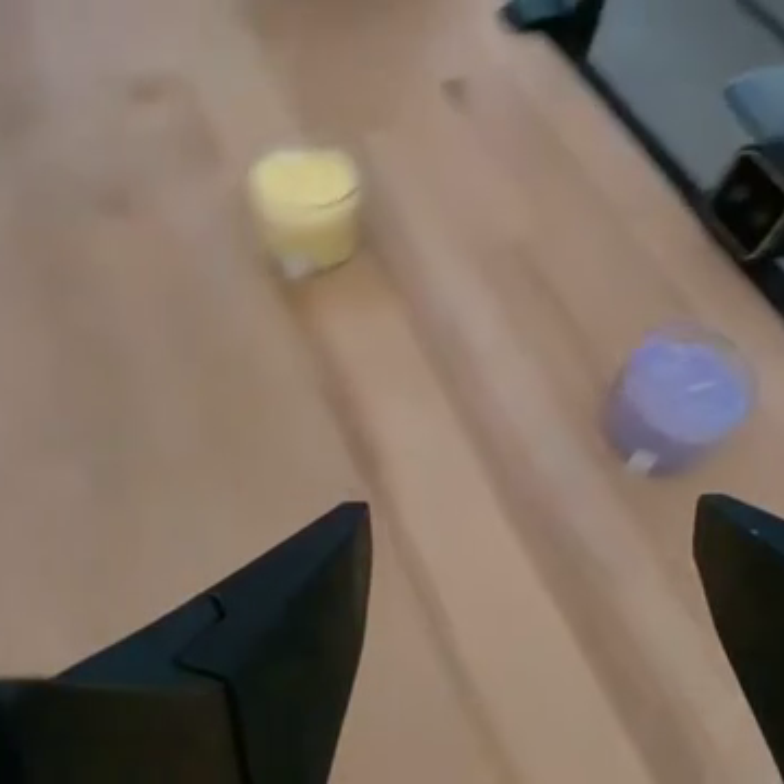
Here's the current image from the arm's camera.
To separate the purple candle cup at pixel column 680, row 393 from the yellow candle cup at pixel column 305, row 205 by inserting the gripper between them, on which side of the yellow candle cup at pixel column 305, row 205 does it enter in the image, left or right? right
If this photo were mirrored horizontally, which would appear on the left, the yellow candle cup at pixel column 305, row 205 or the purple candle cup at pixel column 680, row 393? the purple candle cup
